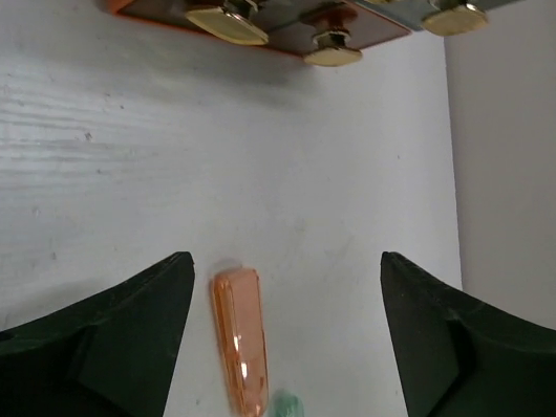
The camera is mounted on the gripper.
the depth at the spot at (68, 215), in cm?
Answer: 16.6 centimetres from the camera.
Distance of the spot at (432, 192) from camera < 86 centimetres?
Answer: Yes
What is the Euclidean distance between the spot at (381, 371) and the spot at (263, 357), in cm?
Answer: Estimated: 17.3 centimetres.
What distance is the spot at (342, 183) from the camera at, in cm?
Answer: 32.3 centimetres, roughly.
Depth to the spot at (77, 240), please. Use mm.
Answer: Roughly 168 millimetres from the viewpoint.
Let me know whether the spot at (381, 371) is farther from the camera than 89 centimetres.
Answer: No
